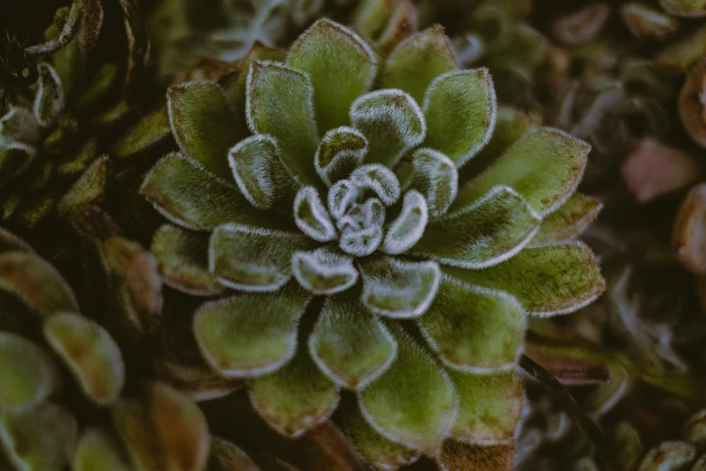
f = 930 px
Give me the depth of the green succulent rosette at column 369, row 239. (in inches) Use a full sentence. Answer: The green succulent rosette at column 369, row 239 sits 7.8in from the camera.
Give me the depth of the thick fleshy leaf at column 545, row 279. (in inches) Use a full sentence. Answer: The thick fleshy leaf at column 545, row 279 sits 7.9in from the camera.
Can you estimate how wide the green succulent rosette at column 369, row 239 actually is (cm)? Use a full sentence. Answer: Measured across, the green succulent rosette at column 369, row 239 comes to 9.7cm.
